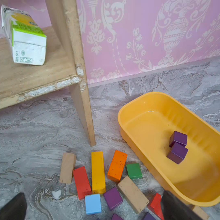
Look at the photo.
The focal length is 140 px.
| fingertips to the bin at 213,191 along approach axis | 0.112m |
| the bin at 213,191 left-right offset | Right 0.225m |
